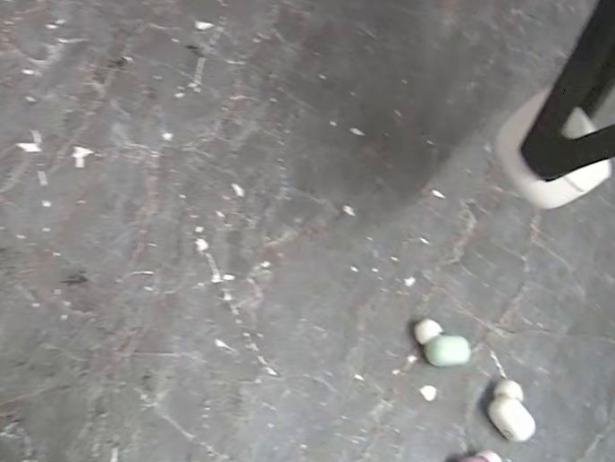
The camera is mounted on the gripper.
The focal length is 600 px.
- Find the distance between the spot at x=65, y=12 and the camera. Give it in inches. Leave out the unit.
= 12.7
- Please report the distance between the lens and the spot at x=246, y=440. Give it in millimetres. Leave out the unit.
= 257
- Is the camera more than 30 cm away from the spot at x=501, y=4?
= Yep
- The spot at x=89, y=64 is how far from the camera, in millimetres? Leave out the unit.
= 315
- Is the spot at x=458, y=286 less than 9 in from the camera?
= Nope
